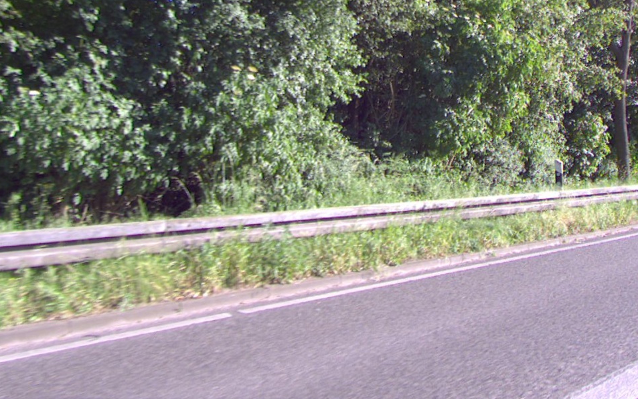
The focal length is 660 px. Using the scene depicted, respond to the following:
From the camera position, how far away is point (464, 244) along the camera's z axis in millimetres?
9163

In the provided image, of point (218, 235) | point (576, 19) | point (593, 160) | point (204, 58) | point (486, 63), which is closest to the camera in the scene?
point (218, 235)

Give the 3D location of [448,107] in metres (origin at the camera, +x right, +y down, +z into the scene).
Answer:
(2.63, -1.81, 13.46)

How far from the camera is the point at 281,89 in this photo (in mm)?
10170

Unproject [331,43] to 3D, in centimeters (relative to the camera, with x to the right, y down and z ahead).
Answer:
(21, -257, 1123)

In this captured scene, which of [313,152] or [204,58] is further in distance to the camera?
[313,152]

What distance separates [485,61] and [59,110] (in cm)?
837

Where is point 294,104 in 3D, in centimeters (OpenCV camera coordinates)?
(-39, -146, 1046)

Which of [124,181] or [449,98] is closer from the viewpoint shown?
[124,181]

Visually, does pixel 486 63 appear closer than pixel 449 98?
Yes

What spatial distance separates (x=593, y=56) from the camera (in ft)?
65.4

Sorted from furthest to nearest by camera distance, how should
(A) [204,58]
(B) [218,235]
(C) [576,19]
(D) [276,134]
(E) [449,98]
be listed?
(C) [576,19] > (E) [449,98] > (D) [276,134] > (A) [204,58] > (B) [218,235]

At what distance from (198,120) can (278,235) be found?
101 inches

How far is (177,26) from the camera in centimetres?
915

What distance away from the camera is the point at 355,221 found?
8098 mm

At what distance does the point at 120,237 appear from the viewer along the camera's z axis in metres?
6.08

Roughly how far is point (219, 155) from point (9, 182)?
2.91 m

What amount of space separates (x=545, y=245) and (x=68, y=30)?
7680mm

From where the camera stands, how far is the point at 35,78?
8924 millimetres

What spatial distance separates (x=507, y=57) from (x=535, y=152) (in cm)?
427

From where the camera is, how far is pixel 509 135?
672 inches

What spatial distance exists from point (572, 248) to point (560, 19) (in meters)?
7.30

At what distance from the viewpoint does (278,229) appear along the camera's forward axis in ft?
23.6
